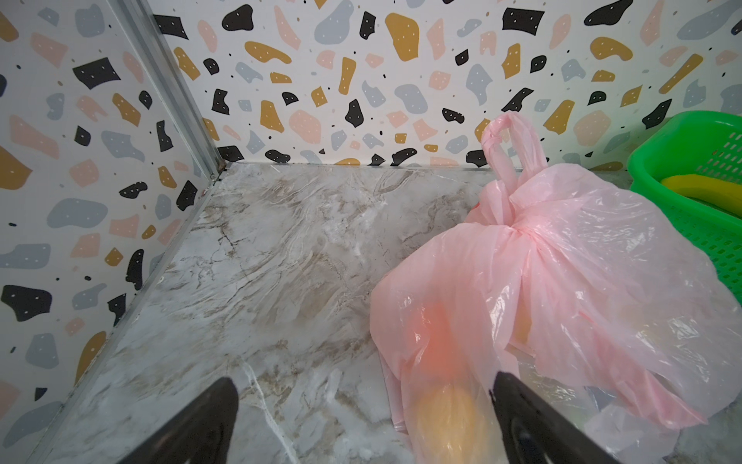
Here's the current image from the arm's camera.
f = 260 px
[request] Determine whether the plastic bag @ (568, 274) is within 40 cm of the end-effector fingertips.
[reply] Yes.
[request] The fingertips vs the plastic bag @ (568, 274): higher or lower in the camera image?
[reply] Lower.
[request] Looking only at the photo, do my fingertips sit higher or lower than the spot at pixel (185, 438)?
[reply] Higher.
